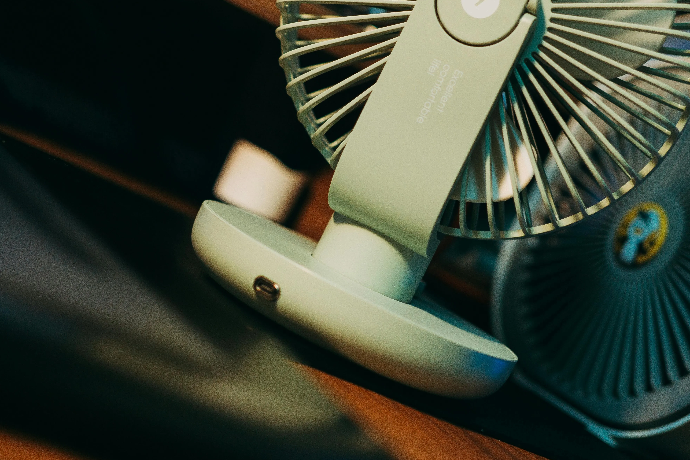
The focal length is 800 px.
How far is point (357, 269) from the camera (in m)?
0.29
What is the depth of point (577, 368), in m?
0.38
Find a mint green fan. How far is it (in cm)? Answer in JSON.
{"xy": [469, 73], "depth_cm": 26.0}
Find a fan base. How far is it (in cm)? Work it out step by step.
Pixel: (347, 307)
Edge pixels: (193, 229), (504, 383)
Apparent span = sqrt((504 - 193)^2 + (383 - 229)^2) = 347 px
Physical span: about 11.7 cm
Depth = focal length * physical span / apparent span = 800 * 11.7 / 347 = 27.0 cm
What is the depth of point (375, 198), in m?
0.28
